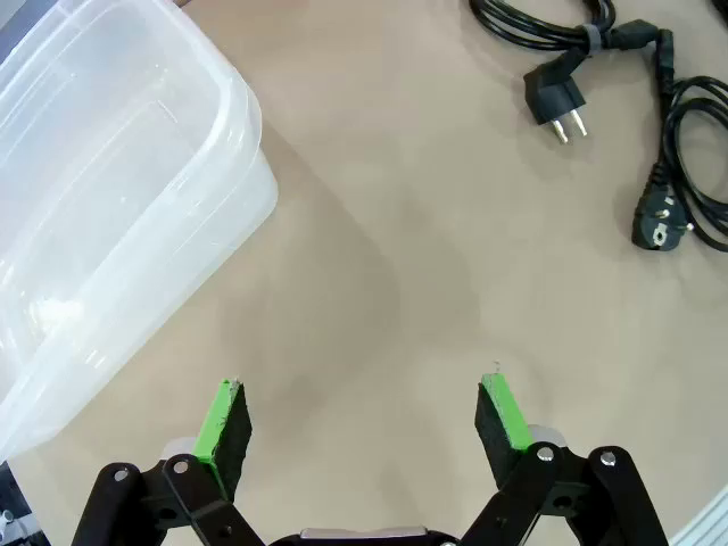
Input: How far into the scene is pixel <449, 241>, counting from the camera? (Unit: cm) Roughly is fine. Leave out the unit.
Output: 24
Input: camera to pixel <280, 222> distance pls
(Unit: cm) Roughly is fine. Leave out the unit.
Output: 26
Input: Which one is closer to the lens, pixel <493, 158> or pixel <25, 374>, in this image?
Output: pixel <25, 374>
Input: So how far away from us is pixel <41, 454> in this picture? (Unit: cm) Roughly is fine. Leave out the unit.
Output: 27
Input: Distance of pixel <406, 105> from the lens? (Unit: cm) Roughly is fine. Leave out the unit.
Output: 26
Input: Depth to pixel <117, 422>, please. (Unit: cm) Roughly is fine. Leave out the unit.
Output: 26
